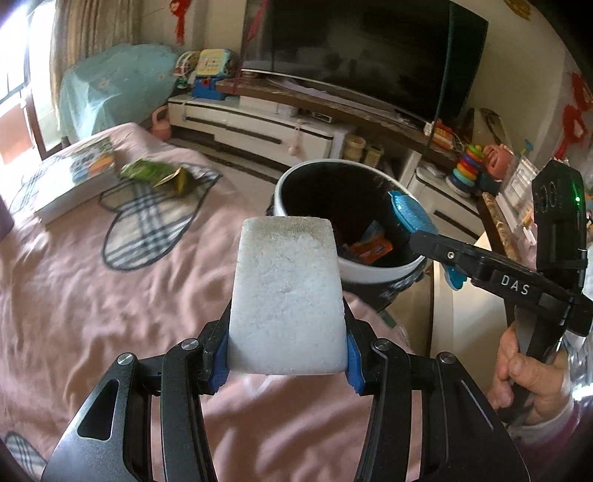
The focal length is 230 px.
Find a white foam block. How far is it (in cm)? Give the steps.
Location: (285, 297)
Edge pixels: (232, 295), (342, 297)
Apparent size = √((342 - 232)² + (297 - 295)²) = 110 px
Real size ≈ 4.8 cm
Depth = focal length × real size / apparent size = 230 × 4.8 / 110 = 10.0 cm
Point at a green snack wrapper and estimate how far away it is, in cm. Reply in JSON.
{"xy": [156, 174], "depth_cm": 25.8}
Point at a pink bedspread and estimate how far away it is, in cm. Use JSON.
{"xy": [93, 297], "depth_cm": 16.3}
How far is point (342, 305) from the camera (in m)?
0.093
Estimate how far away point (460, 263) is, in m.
0.120
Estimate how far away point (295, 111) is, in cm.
103.2
